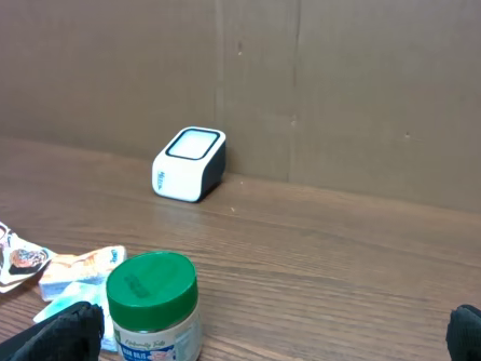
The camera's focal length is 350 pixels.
<question>My fingers vs the jar at (152,317): how far apart, left to right in inches?</question>
<answer>3.5 to the left</answer>
<question>What's the approach distance from the fingertips to the jar at (152,317) in inches?</question>
<answer>4.3</answer>
